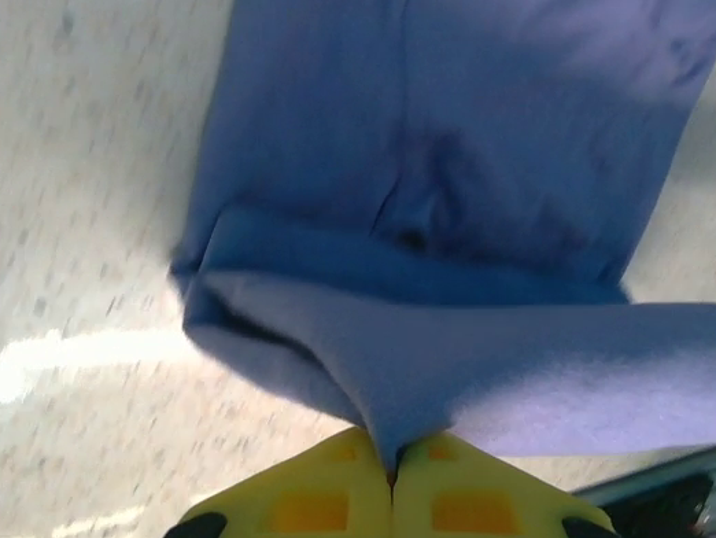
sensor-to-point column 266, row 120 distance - 9 inches.
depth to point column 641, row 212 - 13 inches.
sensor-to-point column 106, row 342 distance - 9 inches.
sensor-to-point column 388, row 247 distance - 10 inches.
